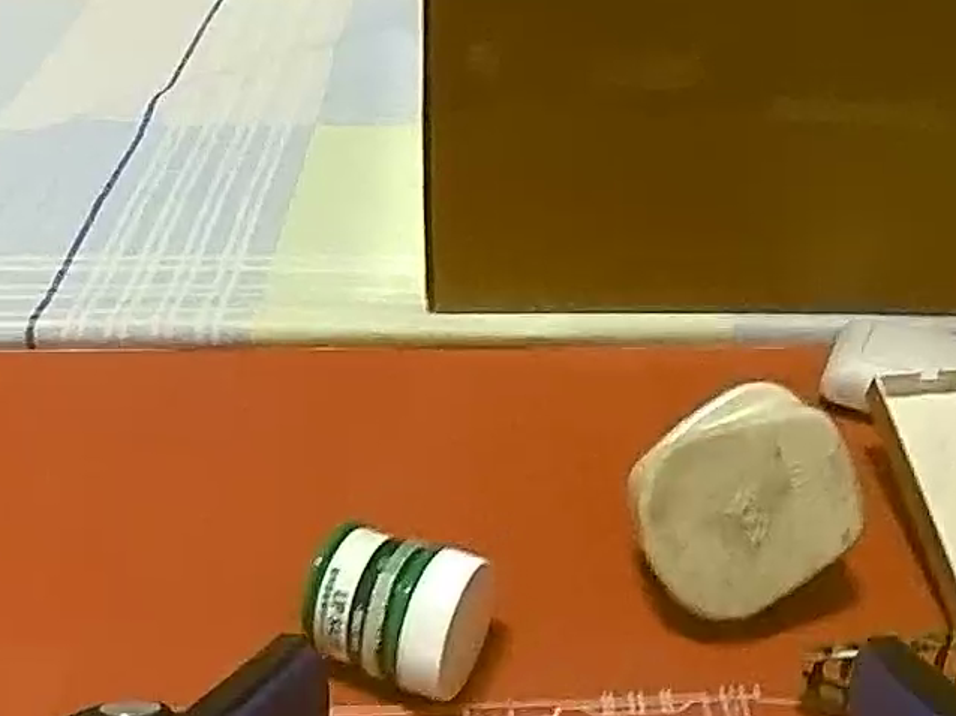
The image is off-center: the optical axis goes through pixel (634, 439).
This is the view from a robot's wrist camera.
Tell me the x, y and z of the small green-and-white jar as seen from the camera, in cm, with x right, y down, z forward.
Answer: [-3.8, 4.4, 21.6]
